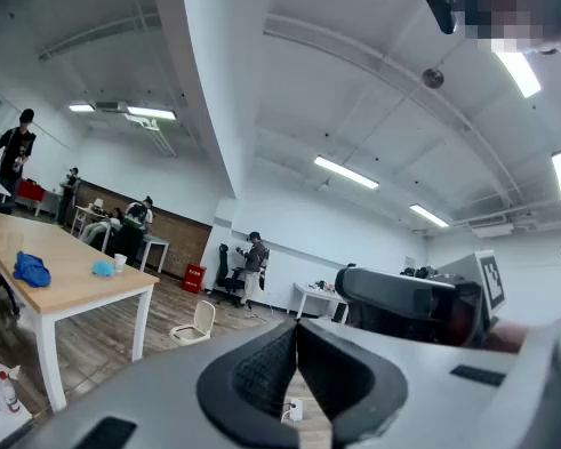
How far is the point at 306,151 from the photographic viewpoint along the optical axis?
3.361 m

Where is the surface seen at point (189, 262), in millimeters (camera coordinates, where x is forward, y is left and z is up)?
(3723, 2131, -855)

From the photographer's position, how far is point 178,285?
10.773 ft

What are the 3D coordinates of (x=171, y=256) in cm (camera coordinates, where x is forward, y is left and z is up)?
(369.0, 256.6, -72.7)

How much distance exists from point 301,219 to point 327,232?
0.725 meters

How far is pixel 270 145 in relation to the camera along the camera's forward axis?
352.3cm

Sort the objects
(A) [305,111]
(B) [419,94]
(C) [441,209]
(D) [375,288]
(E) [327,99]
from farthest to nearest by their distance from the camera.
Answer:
(C) [441,209] → (A) [305,111] → (E) [327,99] → (B) [419,94] → (D) [375,288]

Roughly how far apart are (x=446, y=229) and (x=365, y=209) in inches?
99.25

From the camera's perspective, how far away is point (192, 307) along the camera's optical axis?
2.451m

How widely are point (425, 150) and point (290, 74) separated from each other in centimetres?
242.4

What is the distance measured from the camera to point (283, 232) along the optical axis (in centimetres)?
401.0

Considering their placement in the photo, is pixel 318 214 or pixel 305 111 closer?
pixel 305 111

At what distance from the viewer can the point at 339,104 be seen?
2205 millimetres

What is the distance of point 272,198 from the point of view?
4.099 metres

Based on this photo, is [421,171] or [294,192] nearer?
[421,171]

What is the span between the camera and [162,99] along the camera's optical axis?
2.803 metres

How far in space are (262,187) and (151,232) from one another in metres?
2.931

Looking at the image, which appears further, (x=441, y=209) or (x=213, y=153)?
(x=441, y=209)

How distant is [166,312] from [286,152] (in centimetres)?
359.5

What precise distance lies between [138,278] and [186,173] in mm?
3759

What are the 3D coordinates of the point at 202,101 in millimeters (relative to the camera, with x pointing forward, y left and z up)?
(1264, 675, 1066)

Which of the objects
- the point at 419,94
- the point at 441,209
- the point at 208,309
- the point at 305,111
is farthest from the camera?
the point at 441,209

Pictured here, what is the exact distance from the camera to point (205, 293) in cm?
339.9
